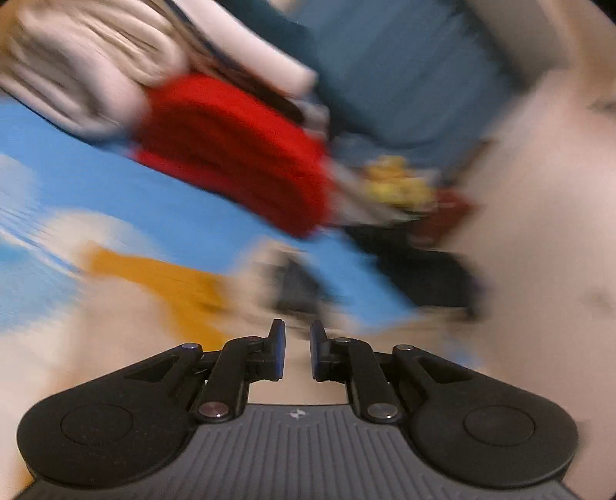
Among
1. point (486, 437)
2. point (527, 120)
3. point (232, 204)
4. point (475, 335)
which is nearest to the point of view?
point (486, 437)

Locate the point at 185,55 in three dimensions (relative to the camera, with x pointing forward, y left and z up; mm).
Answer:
(534, 285, 500)

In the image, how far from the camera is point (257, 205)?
29.06 inches

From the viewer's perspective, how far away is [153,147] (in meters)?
0.589

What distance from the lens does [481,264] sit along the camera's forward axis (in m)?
1.544

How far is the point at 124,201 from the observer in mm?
457

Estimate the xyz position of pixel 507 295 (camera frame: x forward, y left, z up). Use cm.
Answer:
(132.0, -118.8, -22.2)

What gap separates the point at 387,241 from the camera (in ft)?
3.696

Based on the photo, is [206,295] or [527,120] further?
[527,120]

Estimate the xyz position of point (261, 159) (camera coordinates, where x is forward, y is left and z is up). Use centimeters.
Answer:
(63.7, 9.1, 22.9)

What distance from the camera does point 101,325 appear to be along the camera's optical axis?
25.9 centimetres

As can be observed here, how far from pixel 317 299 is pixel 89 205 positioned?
1.444 ft

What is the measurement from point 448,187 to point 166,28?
170.8cm

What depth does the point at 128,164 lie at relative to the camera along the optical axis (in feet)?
1.797

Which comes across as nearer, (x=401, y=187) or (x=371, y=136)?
(x=371, y=136)

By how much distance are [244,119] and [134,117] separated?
267 millimetres

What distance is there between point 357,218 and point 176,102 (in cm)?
102.7

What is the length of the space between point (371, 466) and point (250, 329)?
381 millimetres

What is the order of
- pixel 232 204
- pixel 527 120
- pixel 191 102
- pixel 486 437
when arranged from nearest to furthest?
pixel 486 437, pixel 191 102, pixel 232 204, pixel 527 120

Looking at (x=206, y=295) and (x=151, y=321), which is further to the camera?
(x=206, y=295)

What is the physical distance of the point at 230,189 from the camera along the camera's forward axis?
69.8 centimetres

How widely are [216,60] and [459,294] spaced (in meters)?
1.151

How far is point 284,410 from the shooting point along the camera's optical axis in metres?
0.061
